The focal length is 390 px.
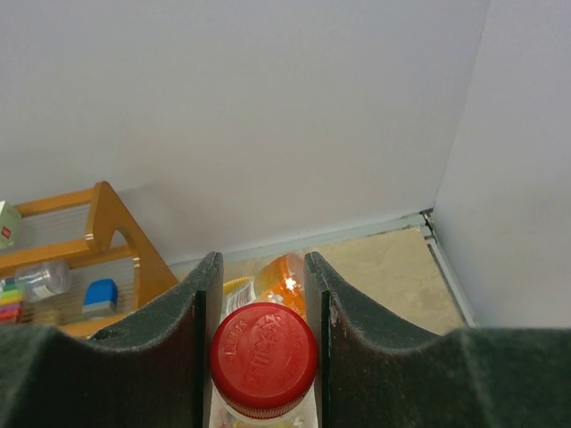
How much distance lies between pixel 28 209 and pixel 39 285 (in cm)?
11.8

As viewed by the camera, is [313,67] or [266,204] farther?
[266,204]

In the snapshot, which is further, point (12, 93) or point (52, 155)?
point (52, 155)

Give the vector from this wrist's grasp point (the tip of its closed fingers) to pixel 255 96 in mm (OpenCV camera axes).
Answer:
(-32, -174, 364)

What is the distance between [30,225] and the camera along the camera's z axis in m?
0.493

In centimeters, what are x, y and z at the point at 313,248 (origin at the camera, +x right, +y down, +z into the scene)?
(5.4, 6.7, 75.8)

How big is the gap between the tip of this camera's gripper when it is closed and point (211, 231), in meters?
0.578

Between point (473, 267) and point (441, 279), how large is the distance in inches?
2.21

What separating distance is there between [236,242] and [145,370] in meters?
0.705

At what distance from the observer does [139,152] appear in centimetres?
54.4

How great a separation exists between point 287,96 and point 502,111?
0.904 feet

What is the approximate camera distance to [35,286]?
0.538 m

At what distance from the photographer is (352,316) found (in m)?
0.085

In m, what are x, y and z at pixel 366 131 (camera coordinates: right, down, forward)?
(0.123, -0.126, 0.597)

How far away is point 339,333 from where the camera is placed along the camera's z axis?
8.0 centimetres

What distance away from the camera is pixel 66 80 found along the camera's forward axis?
44.6 centimetres

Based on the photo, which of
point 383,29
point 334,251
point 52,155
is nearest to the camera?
point 383,29

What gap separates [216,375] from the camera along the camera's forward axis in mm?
95

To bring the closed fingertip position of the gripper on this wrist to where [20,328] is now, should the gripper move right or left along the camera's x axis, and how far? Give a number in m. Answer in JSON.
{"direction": "left", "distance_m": 0.016}

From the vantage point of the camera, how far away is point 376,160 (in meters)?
0.649

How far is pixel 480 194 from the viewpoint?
0.602m

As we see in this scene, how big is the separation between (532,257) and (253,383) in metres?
0.523

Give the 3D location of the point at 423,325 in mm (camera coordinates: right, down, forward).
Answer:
(226, 182, 639)

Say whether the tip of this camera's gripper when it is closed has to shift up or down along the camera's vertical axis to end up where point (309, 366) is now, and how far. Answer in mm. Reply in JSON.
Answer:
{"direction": "down", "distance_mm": 20}

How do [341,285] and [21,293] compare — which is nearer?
[341,285]

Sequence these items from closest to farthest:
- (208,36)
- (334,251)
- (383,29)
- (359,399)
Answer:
(359,399) < (208,36) < (383,29) < (334,251)

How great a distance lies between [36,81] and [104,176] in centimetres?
16.2
